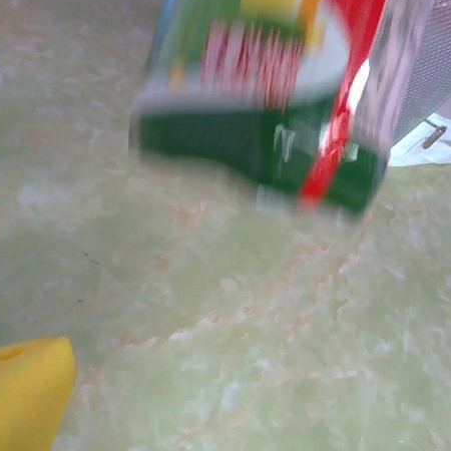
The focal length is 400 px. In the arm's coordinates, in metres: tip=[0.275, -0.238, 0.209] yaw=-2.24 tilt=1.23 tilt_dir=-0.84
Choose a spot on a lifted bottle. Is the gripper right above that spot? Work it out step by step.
Lifted bottle: at (265, 90)
Spot straight below the gripper: (126, 444)
Offset right in the picture ≈ -0.022 m (as if seen from straight overhead; perspective puts the point's pixel right of the landing spot)
Offset up in the picture ≈ 0.031 m
Picture right, in the arm's axes = (cos(yaw), sin(yaw)) = (cos(-2.24), sin(-2.24)) = (-0.620, -0.784)
Picture up, in the arm's axes = (-sin(yaw), cos(yaw)) = (0.784, -0.620)
Move = offset right · picture right + offset up · picture up = -0.022 · (-0.620, -0.784) + 0.031 · (0.784, -0.620) = (0.038, -0.002) m
Goal = tip + move = (0.275, -0.238) + (0.038, -0.002) = (0.313, -0.240) m
Length of the move = √(0.038² + (-0.002)²) = 0.038 m
Lined up (within 0.02 m)? 0.038 ≥ 0.02, so no
